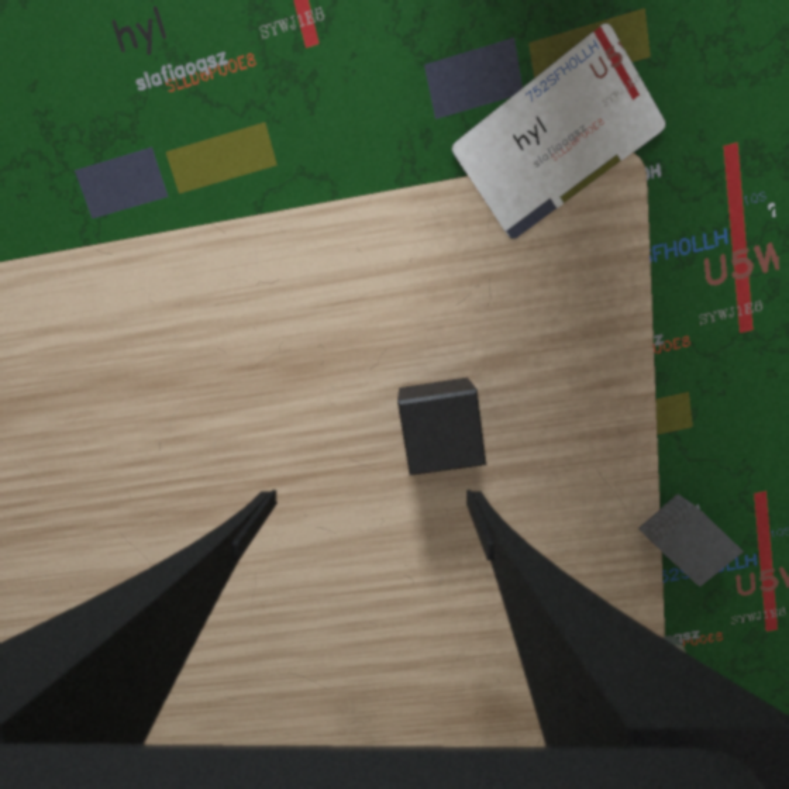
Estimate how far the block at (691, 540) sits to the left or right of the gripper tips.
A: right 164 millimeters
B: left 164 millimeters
A
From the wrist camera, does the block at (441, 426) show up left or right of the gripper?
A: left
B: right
B
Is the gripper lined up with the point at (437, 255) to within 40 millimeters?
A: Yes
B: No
B
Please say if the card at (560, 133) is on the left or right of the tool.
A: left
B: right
B
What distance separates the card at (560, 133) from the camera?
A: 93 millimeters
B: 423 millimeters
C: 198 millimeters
C
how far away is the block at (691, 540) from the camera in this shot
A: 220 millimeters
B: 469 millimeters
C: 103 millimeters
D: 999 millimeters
A
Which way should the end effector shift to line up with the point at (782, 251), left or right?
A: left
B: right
B
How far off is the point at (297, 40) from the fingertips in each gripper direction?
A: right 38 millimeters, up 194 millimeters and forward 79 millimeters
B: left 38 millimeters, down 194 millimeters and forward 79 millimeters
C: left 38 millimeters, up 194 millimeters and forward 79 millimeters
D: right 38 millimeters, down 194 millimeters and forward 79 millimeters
C
